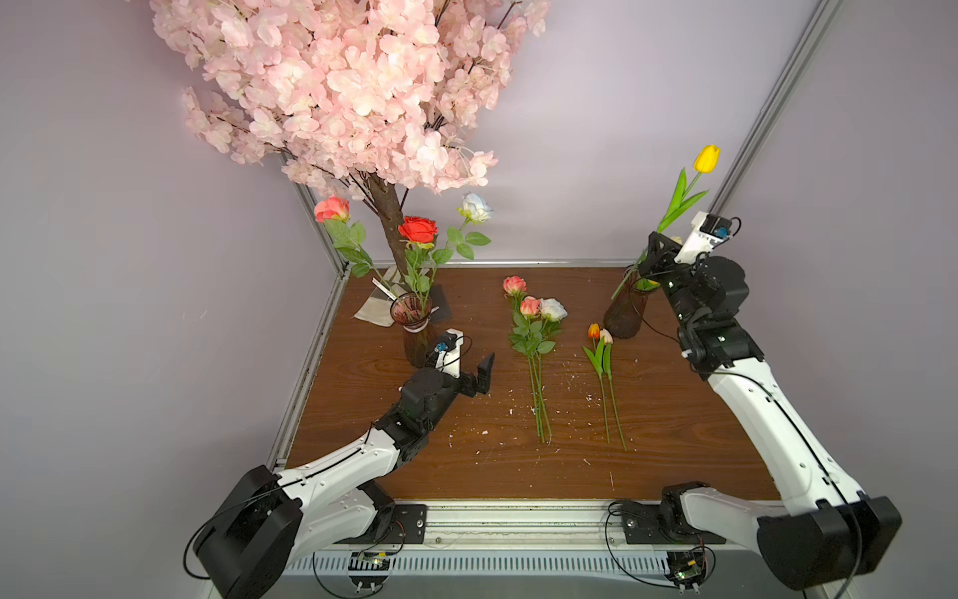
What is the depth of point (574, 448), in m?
0.849
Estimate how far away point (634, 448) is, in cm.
84.5
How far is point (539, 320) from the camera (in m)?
1.071
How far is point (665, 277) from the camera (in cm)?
61.3
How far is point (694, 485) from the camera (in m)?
0.679
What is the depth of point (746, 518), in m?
0.491
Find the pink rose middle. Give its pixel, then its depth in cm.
(530, 307), 105.5 cm
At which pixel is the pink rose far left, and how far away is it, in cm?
(518, 340), 102.5 cm
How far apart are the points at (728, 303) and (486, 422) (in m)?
0.600
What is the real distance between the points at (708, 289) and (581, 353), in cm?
53.4
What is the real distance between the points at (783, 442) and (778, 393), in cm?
6.6
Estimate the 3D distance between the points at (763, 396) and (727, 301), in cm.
12.8
